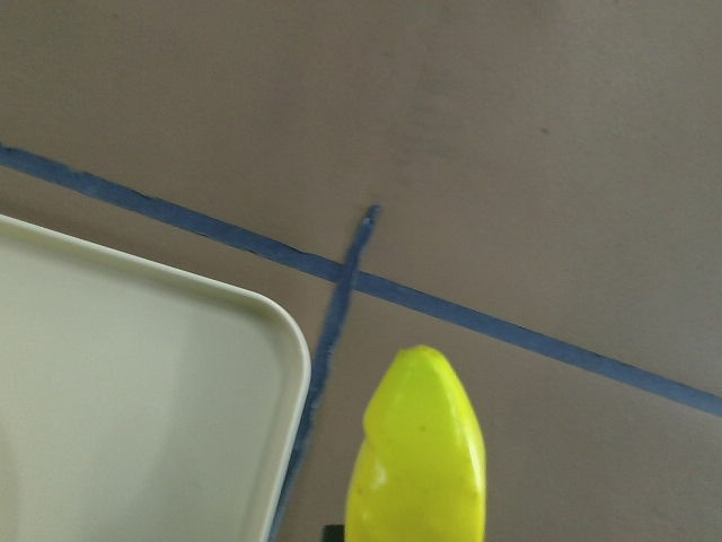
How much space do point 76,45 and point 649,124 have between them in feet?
0.990

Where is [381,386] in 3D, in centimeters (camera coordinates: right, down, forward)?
(0.6, 3.1, 14.4)

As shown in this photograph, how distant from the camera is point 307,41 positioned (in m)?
0.267

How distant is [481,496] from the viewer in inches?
4.79

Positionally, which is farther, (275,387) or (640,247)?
(640,247)

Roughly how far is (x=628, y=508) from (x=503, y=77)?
0.235m

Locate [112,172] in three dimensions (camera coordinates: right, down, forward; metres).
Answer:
(-0.117, -0.048, 0.246)

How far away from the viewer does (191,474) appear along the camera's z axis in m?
0.236

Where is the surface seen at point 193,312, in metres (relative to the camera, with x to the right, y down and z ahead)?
(-0.078, 0.018, 0.243)

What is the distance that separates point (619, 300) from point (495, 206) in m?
0.085

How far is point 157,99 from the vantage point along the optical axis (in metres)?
0.253

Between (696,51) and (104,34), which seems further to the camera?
(696,51)

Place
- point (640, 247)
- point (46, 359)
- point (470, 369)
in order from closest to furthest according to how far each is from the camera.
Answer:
point (46, 359) < point (470, 369) < point (640, 247)

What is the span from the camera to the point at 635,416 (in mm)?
276

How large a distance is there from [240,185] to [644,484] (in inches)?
10.12

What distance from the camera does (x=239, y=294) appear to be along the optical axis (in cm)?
24.1

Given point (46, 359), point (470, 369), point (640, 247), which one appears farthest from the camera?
point (640, 247)

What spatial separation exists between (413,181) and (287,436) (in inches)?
5.47

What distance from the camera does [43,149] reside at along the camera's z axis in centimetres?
24.2

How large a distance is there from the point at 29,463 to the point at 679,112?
0.376 m

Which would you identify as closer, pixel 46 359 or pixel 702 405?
pixel 46 359

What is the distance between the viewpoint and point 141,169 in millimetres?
248

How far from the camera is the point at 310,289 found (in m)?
0.255
